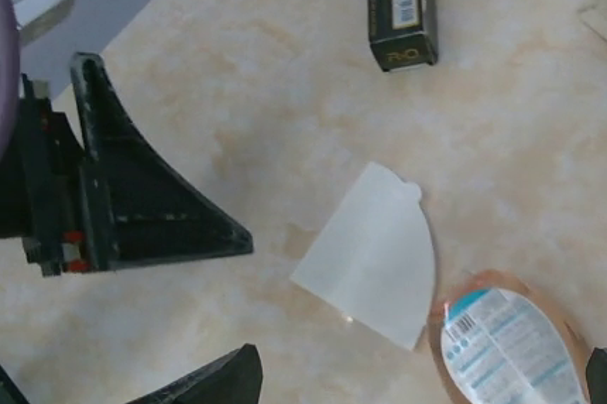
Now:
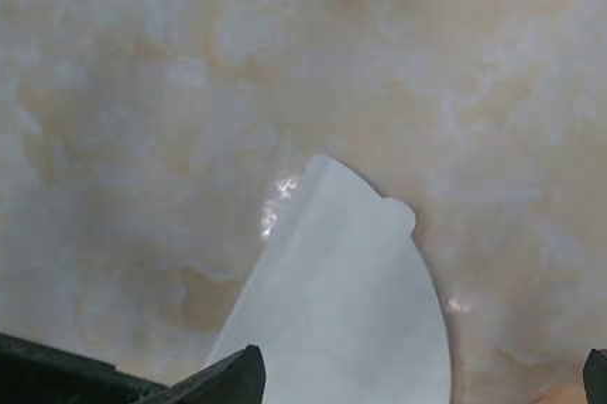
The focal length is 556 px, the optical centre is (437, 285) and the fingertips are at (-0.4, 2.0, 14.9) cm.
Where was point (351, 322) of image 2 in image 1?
[378, 250]
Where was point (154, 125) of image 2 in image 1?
[284, 149]
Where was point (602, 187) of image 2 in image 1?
[531, 180]
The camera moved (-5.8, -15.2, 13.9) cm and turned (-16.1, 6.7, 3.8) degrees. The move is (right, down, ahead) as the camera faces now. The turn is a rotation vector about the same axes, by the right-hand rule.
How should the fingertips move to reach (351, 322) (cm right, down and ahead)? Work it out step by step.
Same point in image 1: (378, 250)
Lens distortion: small
With the camera's turn undone = (378, 250) rotated by (16.1, -6.7, -3.8) degrees = (297, 90)
Shift in y = 90 - 322 = -232 px
Pixels from centre = 90 - 285 = -195 px
Depth = (focal length × move down - pixels from centre × move ahead) / shift = (556 × (-15.2) - (-195) × 13.9) / (-232) = (-8451.2 - (-2710.5)) / (-232) = -5740.7 / (-232) = 24.7 cm
Right of the camera = (x - centre x) × depth / focal length = (351 - 437) × 24.7 / 556 = -3.8 cm
Down from the camera = (y - centre y) × depth / focal length = (322 - 285) × 24.7 / 556 = 1.6 cm
Offset = (right, down, depth) - fingertips = (-3.8, 1.6, 24.7) - (-0.4, 2.0, 14.9) = (-3.4, -0.4, 9.8) cm
Between the fingers? no
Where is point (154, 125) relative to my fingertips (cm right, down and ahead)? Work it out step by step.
Same point in image 1: (284, 149)
Lens distortion: small
With the camera's turn undone = (284, 149) rotated by (16.1, -6.7, -3.8) degrees = (171, -30)
Shift in y = -30 - 125 = -155 px
Pixels from centre = -30 - 285 = -315 px
Depth = (focal length × move down - pixels from centre × move ahead) / shift = (556 × (-15.2) - (-315) × 13.9) / (-155) = (-8451.2 - (-4378.5)) / (-155) = -4072.7 / (-155) = 26.3 cm
Right of the camera ≈ -13.6 cm
Down from the camera ≈ -7.7 cm
Offset = (right, down, depth) - fingertips = (-13.6, -7.7, 26.3) - (-0.4, 2.0, 14.9) = (-13.2, -9.7, 11.4) cm
Between the fingers? no
